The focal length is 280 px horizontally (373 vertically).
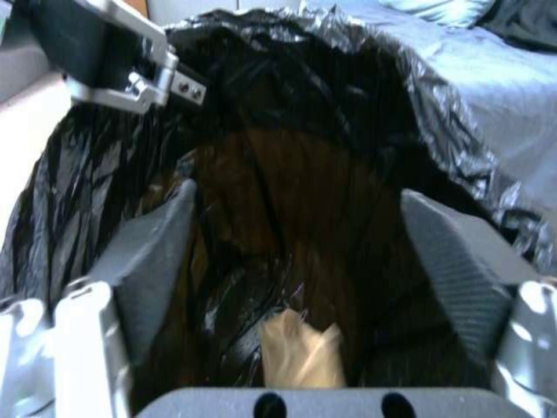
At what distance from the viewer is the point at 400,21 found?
0.952 meters

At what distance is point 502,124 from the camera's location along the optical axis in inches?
19.20

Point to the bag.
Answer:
(302, 355)

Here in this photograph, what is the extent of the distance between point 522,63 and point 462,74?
0.558ft

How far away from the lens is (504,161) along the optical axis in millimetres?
516

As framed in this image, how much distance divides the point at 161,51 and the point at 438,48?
665 mm

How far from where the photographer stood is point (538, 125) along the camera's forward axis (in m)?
0.494

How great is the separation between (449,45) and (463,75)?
8.95 inches

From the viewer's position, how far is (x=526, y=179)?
0.533 meters

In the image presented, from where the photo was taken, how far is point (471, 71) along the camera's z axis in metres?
0.510

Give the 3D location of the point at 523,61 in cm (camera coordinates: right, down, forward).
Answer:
(48.4, -22.2, 56.1)

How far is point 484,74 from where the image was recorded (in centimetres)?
49.8

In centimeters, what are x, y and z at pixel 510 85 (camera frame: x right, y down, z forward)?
(39.2, -16.0, 48.1)

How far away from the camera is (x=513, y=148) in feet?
1.663
